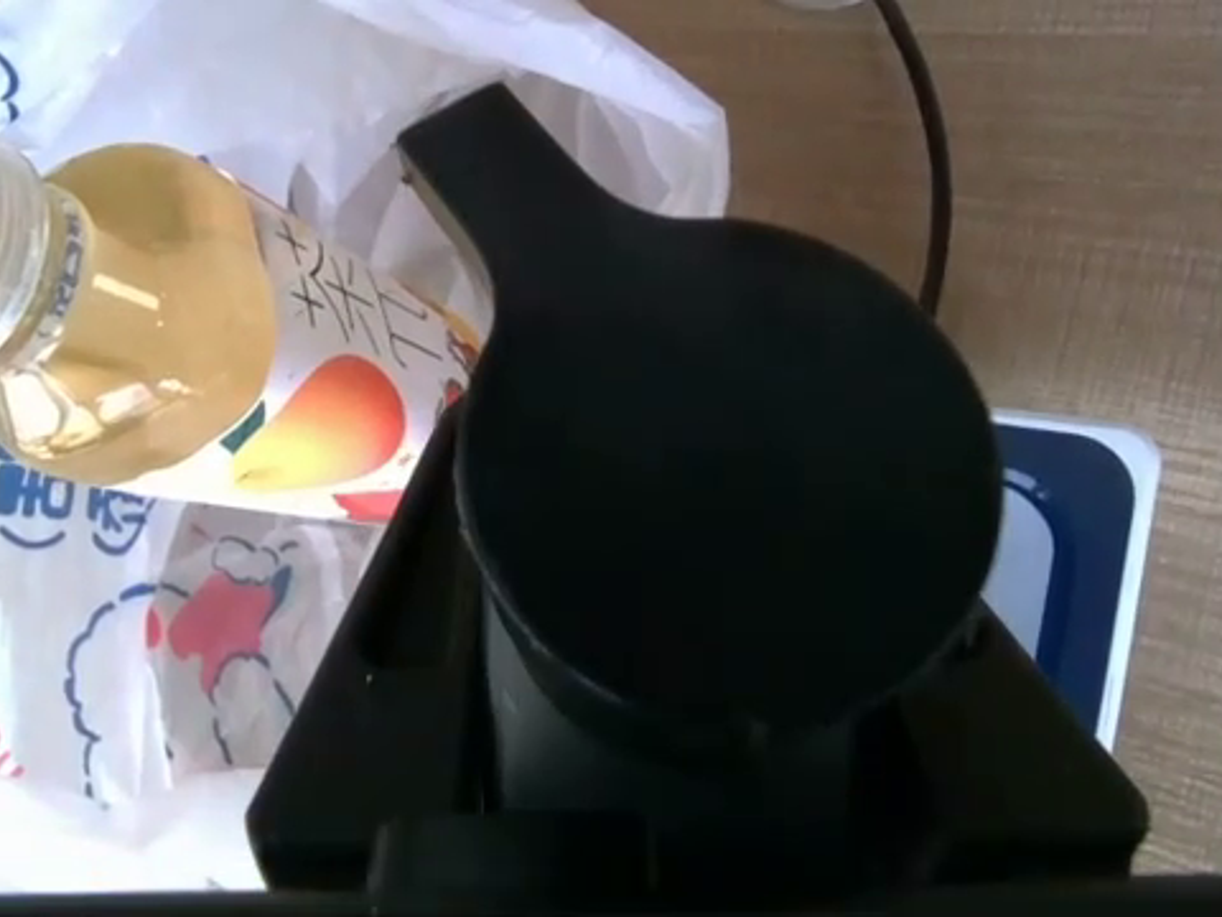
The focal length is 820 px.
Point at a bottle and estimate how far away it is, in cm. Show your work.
Position in the image: (194, 357)
Opposite edges: (22, 462), (190, 159)
Size in pixels = √((190 − 22)² + (462 − 159)²) = 346 px
True size ≈ 6.6 cm
Depth = focal length × true size / size in pixels = 820 × 6.6 / 346 = 15.6 cm
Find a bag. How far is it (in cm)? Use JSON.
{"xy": [36, 640], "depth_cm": 27.2}
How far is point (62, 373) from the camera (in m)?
0.142
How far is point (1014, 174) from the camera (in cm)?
22.3
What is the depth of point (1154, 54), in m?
0.217
